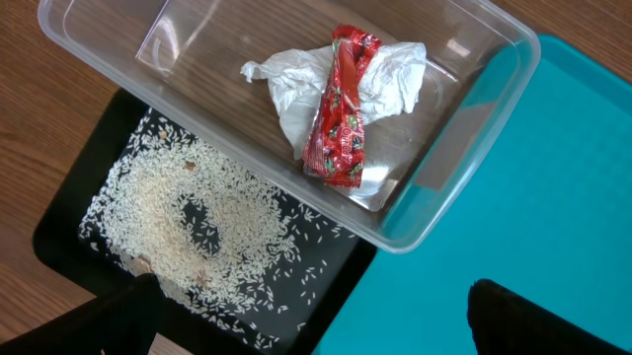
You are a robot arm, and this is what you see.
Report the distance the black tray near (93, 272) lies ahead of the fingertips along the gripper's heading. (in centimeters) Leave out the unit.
16.8

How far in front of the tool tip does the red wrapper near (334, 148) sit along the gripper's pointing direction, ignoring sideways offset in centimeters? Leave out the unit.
18.1

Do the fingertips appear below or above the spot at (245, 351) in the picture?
above

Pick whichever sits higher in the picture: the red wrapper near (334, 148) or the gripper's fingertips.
the red wrapper near (334, 148)

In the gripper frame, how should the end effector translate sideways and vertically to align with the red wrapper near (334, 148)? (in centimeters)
right by 1.4; down by 2.3

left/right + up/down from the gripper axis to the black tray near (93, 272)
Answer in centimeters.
left by 22.0; down by 14.8

